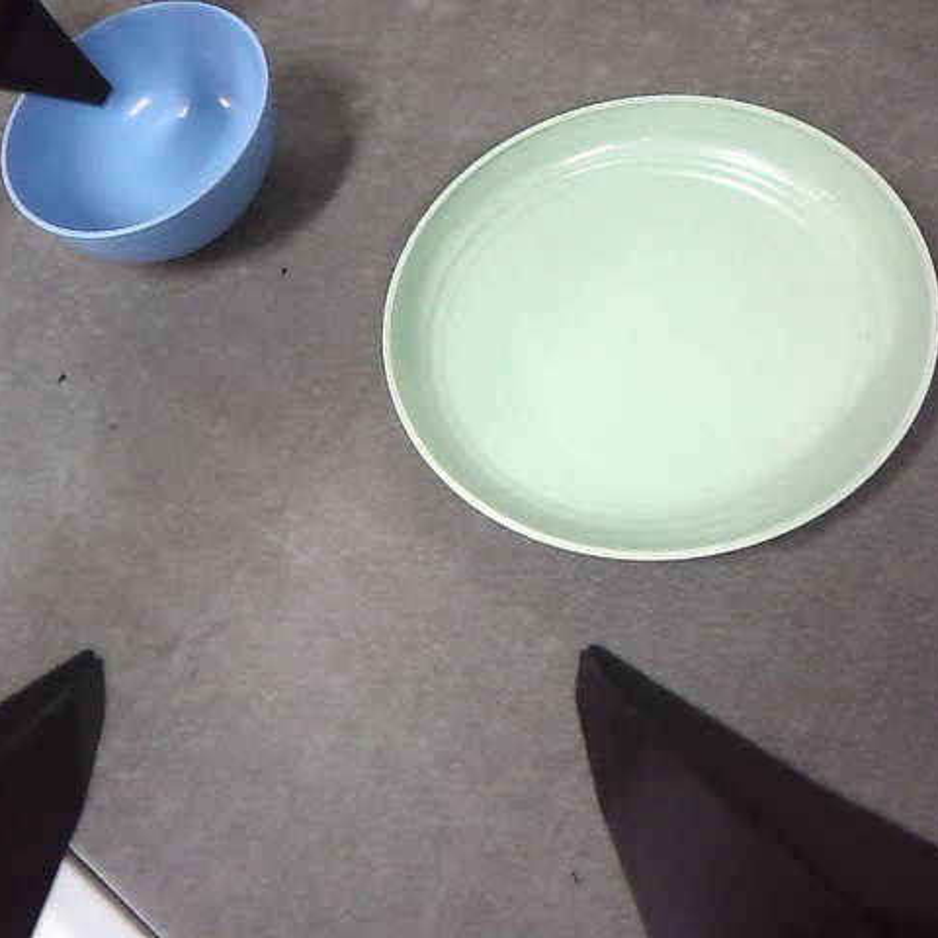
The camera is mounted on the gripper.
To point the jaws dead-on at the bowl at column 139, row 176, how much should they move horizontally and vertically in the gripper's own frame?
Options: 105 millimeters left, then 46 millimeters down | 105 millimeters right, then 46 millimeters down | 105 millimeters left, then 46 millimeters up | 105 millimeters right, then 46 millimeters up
105 millimeters left, then 46 millimeters up

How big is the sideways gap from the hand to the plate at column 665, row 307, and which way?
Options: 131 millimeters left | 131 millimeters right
131 millimeters right

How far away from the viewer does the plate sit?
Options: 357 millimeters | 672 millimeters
357 millimeters

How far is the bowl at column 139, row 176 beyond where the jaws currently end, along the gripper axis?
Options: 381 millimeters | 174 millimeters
381 millimeters

